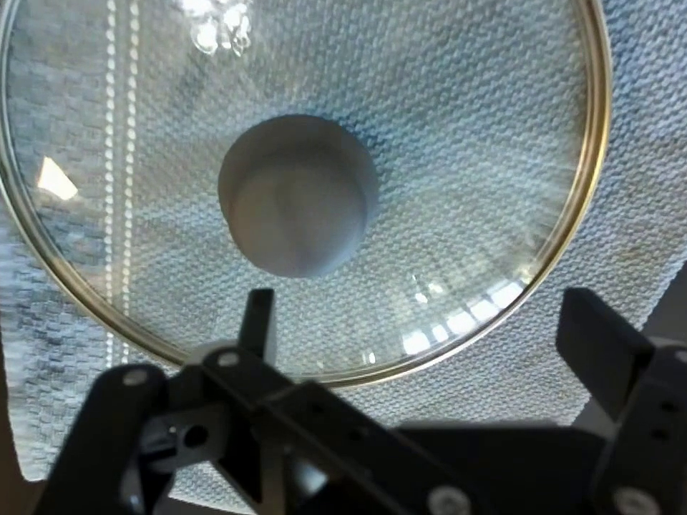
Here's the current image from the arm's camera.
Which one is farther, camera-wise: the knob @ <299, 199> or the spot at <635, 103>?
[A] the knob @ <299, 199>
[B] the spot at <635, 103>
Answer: [B]
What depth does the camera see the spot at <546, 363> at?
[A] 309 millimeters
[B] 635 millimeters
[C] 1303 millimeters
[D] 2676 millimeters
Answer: [A]
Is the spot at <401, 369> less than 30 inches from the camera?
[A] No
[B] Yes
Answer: [B]
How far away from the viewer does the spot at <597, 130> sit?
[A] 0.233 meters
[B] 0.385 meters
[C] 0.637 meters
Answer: [A]
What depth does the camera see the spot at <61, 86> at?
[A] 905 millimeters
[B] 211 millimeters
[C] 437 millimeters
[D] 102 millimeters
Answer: [B]
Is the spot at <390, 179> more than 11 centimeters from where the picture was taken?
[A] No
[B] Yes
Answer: [B]
